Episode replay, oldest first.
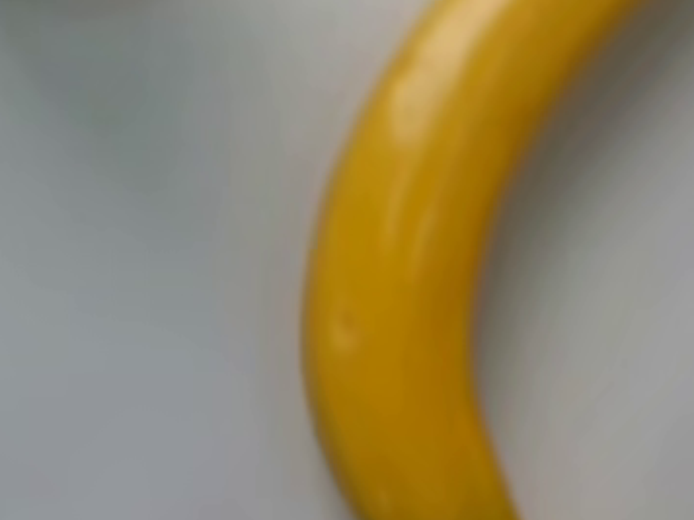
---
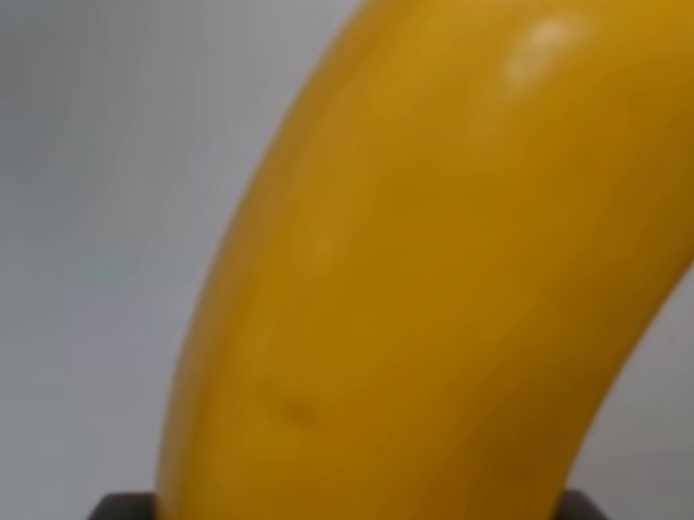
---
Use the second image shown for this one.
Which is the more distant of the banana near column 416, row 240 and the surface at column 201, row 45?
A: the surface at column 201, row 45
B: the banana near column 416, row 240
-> A: the surface at column 201, row 45
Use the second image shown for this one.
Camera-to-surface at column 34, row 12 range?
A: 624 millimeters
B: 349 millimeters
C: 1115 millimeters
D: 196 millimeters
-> D: 196 millimeters
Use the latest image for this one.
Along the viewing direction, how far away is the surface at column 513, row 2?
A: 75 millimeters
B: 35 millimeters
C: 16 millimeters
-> A: 75 millimeters
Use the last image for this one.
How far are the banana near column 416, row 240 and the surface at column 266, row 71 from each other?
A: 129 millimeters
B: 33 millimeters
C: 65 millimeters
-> A: 129 millimeters
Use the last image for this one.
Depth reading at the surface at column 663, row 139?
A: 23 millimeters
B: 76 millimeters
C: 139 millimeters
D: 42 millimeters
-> B: 76 millimeters
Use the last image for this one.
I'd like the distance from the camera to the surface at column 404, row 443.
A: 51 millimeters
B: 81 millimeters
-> B: 81 millimeters
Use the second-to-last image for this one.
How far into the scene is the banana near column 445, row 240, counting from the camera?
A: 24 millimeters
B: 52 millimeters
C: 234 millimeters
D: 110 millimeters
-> C: 234 millimeters
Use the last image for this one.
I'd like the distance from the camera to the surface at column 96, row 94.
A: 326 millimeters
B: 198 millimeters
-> B: 198 millimeters
